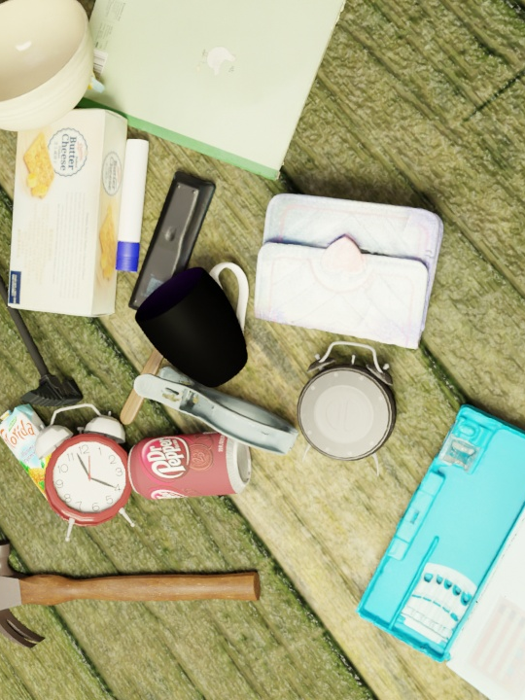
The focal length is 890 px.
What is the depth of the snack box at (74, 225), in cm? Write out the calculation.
Opposite edges: (74, 108), (60, 314)
Physical size: about 21.4 cm
Apparent size = sqrt((74 - 60)^2 + (314 - 108)^2) = 206 px
Distance = focal length * physical size / apparent size = 890 * 21.4 / 206 = 92.5 cm
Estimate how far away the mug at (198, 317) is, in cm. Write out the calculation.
Opposite edges: (216, 265), (216, 386)
Physical size: about 11.9 cm
Apparent size = 386 - 265 = 121 px
Distance = focal length * physical size / apparent size = 890 * 11.9 / 121 = 87.5 cm
